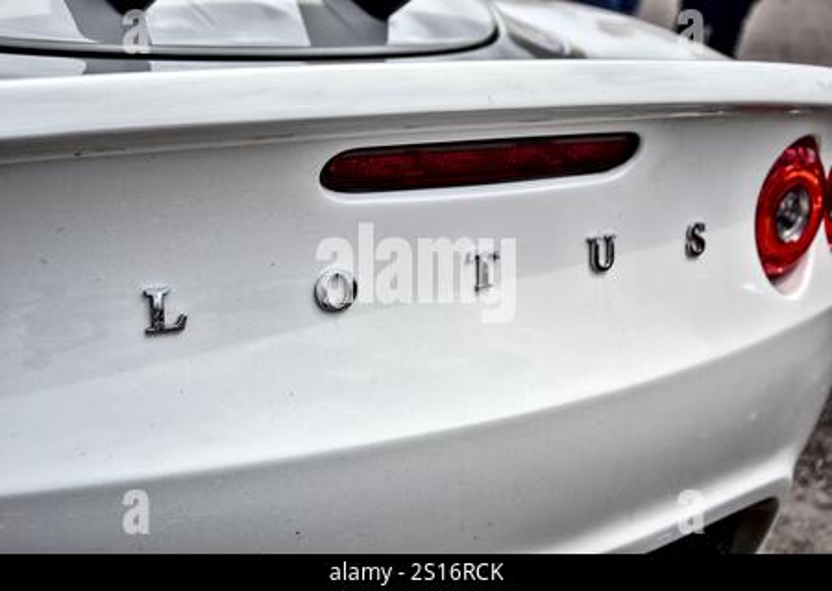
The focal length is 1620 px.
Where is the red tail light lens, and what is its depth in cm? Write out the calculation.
Pixel: (476, 163)
Opposite edges: (320, 178), (635, 148)
Size in pixels = √((635 − 320)² + (178 − 148)²) = 316 px
True size ≈ 28.8 cm
Depth = focal length × true size / size in pixels = 1620 × 28.8 / 316 = 147.6 cm
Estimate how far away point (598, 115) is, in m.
1.507
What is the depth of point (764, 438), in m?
1.747
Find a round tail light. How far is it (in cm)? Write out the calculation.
Pixel: (792, 207)
Opposite edges: (773, 279), (808, 139)
Size in pixels = √((808 − 773)² + (279 − 139)²) = 144 px
True size ≈ 15.6 cm
Depth = focal length × true size / size in pixels = 1620 × 15.6 / 144 = 175.5 cm
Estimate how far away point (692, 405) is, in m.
1.643
